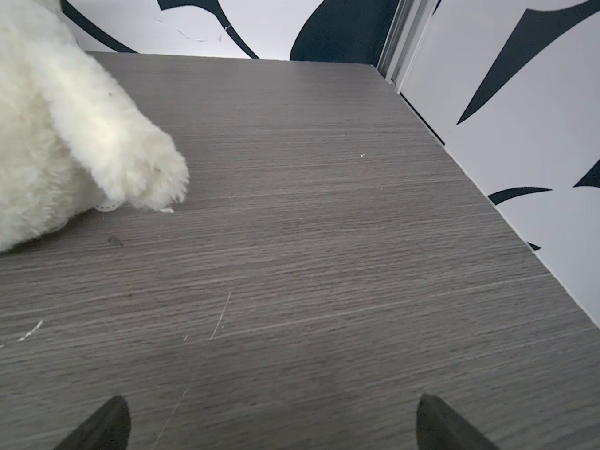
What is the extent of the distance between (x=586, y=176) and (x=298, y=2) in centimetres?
36.0

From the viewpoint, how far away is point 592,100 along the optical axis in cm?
27.1

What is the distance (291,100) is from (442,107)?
21.5cm

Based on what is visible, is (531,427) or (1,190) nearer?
(1,190)

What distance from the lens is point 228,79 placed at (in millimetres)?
368

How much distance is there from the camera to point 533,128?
318mm

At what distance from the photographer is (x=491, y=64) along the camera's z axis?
356 mm

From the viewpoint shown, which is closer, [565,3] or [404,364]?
[404,364]

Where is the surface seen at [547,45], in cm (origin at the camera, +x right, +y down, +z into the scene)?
(22.8, -15.4, 30.2)

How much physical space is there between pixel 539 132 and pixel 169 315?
1.198 feet

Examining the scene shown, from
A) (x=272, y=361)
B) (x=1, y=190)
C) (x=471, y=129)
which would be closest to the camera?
(x=1, y=190)

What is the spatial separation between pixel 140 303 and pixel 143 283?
0.038 feet

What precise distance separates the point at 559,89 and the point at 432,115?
16.1cm

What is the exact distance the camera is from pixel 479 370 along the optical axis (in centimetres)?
17.6

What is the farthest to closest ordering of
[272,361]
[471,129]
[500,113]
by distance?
[471,129]
[500,113]
[272,361]

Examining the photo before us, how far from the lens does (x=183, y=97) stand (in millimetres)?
319

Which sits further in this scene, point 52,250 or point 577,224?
point 577,224

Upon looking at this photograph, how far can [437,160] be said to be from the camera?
1.064 feet

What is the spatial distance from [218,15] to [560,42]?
14.24 inches

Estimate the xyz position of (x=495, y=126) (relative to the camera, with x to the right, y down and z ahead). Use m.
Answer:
(0.217, -0.102, 0.356)

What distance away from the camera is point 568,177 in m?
0.290

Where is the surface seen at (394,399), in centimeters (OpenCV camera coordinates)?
(4.9, 8.5, 15.5)

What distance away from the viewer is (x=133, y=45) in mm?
376
